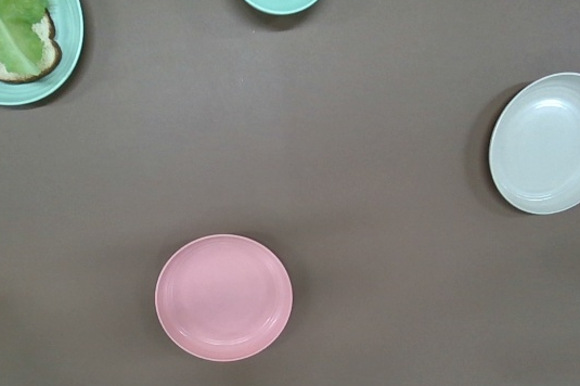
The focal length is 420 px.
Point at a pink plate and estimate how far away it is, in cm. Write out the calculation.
Position in the image: (224, 298)
Opposite edges: (155, 297), (292, 297)
Size in pixels = 292 - 155 = 137 px
True size: about 19.7 cm
Distance = focal length * true size / size in pixels = 420 * 19.7 / 137 = 60.4 cm
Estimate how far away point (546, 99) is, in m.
0.59
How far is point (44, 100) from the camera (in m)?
0.54
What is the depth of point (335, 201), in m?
0.61
